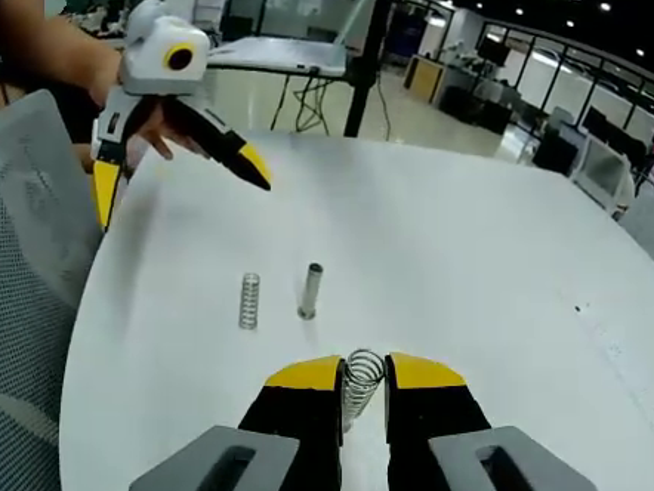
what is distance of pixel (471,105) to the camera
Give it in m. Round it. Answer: 4.23
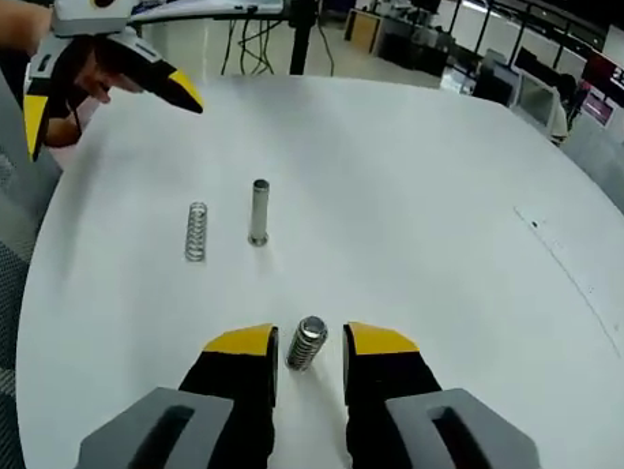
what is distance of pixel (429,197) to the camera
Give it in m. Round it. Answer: 0.33
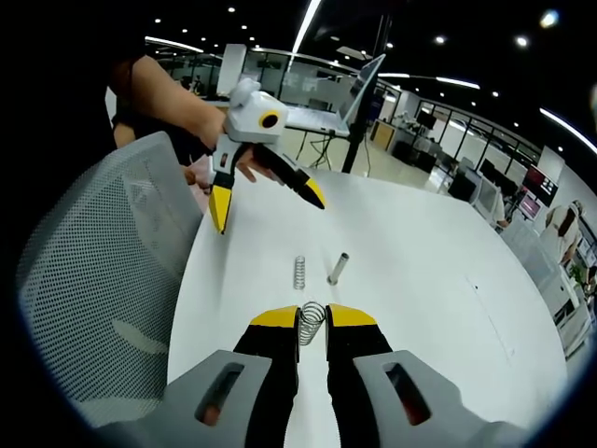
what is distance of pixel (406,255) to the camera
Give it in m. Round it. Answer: 0.38
